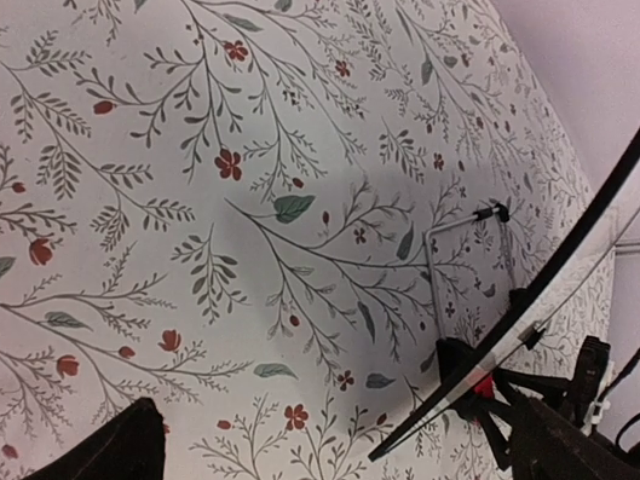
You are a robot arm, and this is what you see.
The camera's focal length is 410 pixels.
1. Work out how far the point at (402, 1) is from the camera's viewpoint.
Approximately 35.0 cm
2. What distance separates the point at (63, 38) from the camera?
Approximately 17.2 cm
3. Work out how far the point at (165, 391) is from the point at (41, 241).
Approximately 10.0 cm
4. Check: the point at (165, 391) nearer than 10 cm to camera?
No
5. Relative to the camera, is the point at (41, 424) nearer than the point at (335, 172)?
Yes
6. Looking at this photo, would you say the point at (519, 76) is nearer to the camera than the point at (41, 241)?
No
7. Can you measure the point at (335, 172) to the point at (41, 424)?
Approximately 23.9 cm
